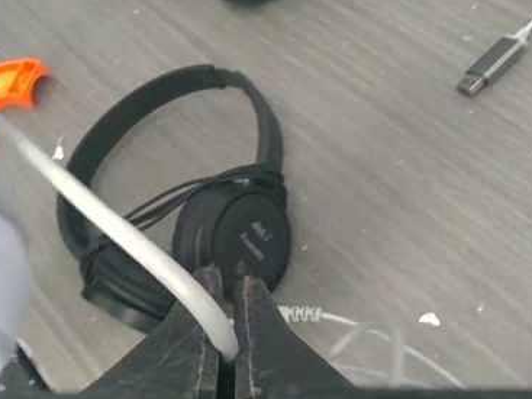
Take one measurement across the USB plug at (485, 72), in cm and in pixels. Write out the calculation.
Physical size ≈ 4.9 cm
Endpoints: (464, 94), (519, 38)
Apparent size = sqrt((519 - 464)^2 + (94 - 38)^2) = 78 px
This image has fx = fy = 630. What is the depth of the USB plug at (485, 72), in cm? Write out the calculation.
Distance = focal length * physical size / apparent size = 630 * 4.9 / 78 = 39.6 cm
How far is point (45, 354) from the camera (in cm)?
40.0
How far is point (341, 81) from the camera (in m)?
0.41
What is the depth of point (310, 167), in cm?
39.8
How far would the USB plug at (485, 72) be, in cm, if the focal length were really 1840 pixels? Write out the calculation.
Distance = focal length * physical size / apparent size = 1840 * 4.9 / 78 = 115.6 cm
